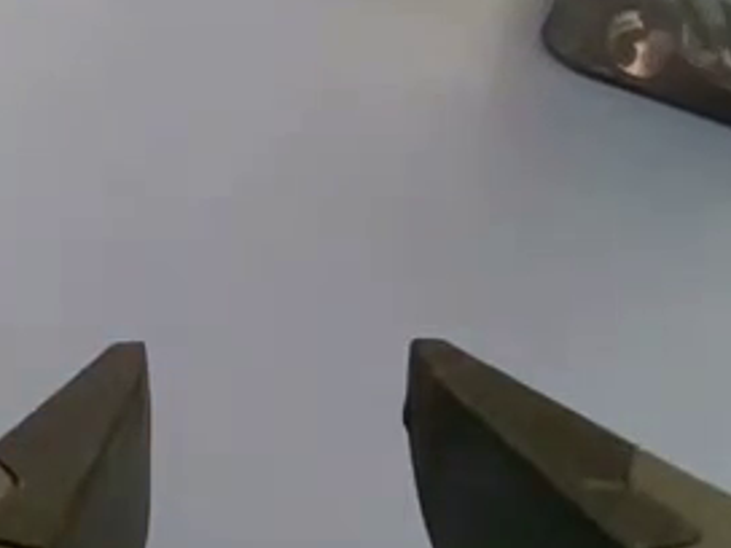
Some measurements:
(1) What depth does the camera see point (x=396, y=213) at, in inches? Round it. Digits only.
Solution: 12
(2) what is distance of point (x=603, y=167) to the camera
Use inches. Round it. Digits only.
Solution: 14
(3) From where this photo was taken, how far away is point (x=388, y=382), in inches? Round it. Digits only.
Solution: 10
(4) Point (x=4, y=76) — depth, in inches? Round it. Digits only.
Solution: 12
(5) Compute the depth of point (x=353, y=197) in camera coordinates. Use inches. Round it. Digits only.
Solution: 12
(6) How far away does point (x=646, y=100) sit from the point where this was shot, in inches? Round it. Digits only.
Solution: 16
